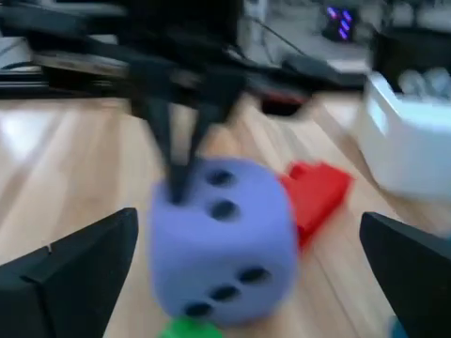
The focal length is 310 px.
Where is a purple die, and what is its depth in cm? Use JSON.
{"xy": [225, 256], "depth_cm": 14.7}
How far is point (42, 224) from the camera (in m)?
0.258
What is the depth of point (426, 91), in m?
0.431
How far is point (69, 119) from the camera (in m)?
0.414
